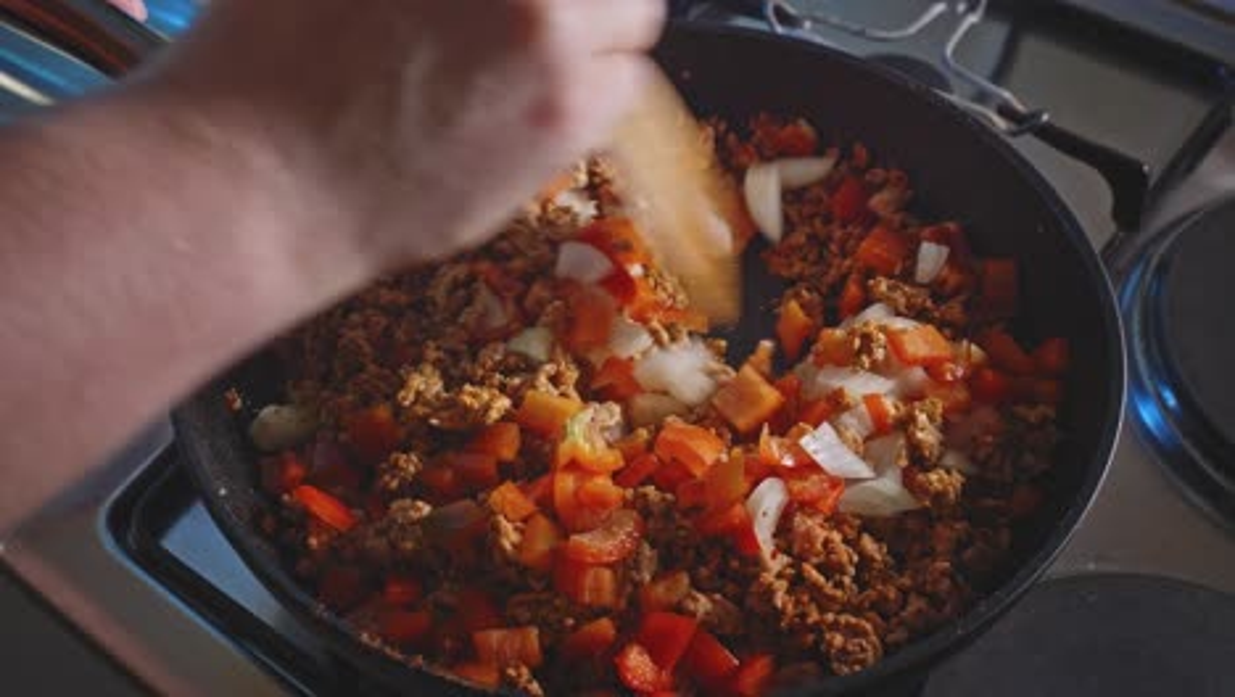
**Question:** Tell me how long the diced white onion at x=843, y=381 is, end to end.
A. 2.7 centimeters B. 1.2 centimeters
**Answer:** A

**Question:** How long does the diced tomato at x=608, y=539 measure from end to end?
A. 0.6 centimeters B. 2.3 centimeters C. 1.1 centimeters D. 0.3 centimeters
**Answer:** B

**Question:** What's the distance between the diced white onion at x=843, y=381 and the skillet side handle at x=1104, y=165?
A. 6.2 centimeters B. 11.8 centimeters
**Answer:** B

